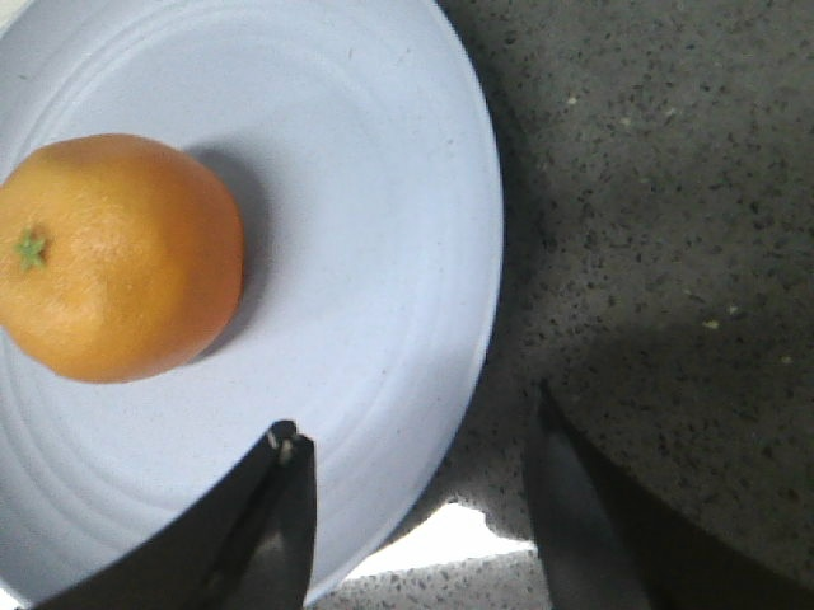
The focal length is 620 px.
Tell me if the plate at (337, 113) is further right than the fingers.
No
Is the plate at (337, 113) still farther away than 9 centimetres along the line the tool tip is pointing?
Yes
